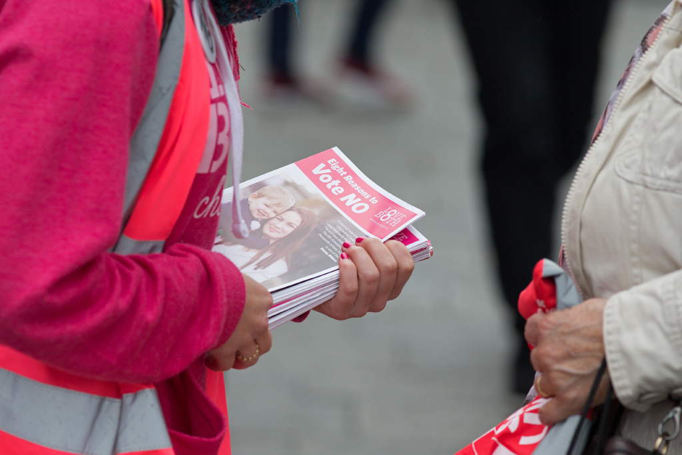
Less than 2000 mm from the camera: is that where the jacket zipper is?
yes

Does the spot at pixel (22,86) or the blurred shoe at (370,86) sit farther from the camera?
Of the spot at pixel (22,86) and the blurred shoe at (370,86), the one sitting further away is the blurred shoe at (370,86).

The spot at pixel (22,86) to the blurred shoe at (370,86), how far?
The distance separating the spot at pixel (22,86) and the blurred shoe at (370,86) is roughly 2384 mm.

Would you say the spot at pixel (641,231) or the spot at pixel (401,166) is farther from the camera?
Comparing the spot at pixel (641,231) with the spot at pixel (401,166), the object at greater depth is the spot at pixel (401,166).

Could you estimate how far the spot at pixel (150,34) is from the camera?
The scene depth at the spot at pixel (150,34) is 817 mm.

